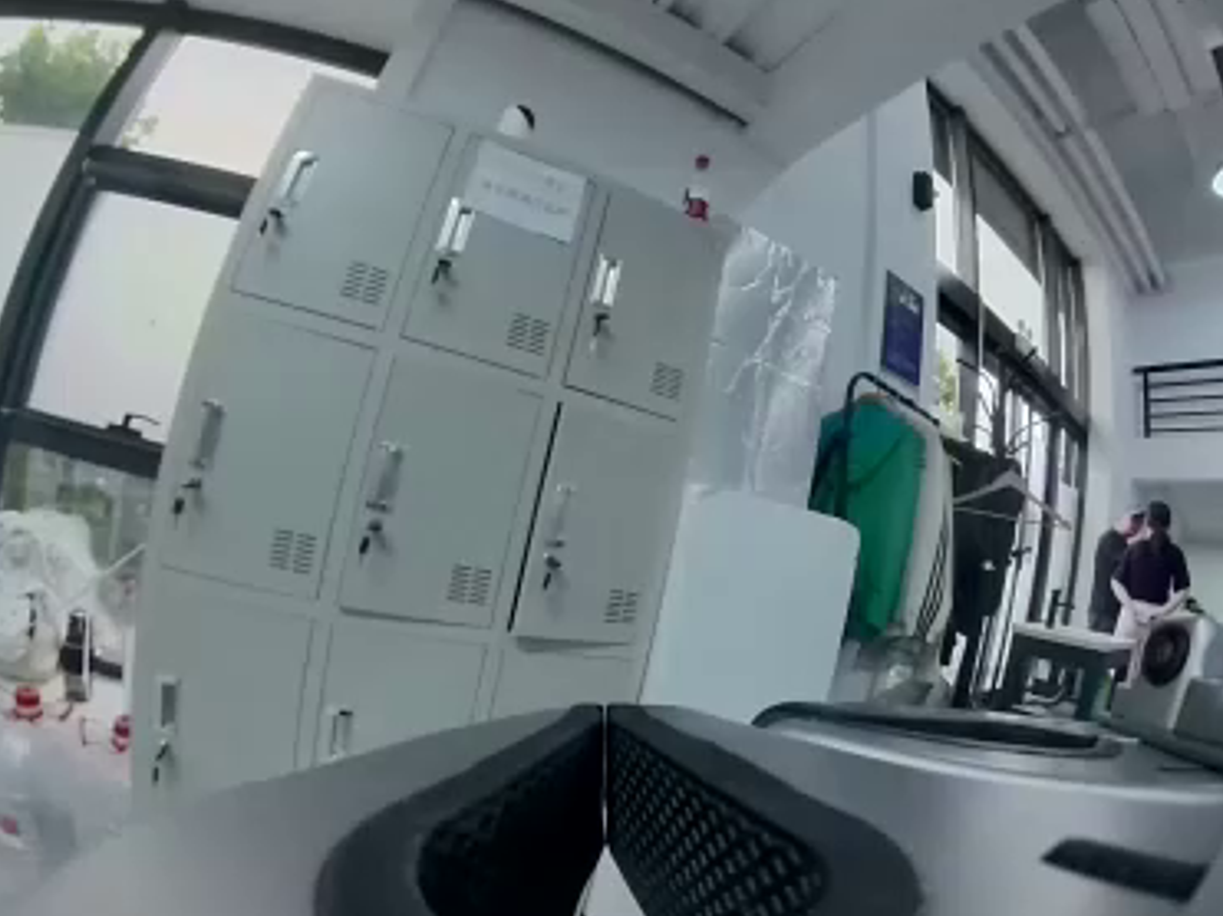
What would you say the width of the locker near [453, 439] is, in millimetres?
About 255 mm
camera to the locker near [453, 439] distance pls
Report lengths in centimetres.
About 80.2 cm
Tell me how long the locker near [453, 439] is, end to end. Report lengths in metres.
About 0.420 m
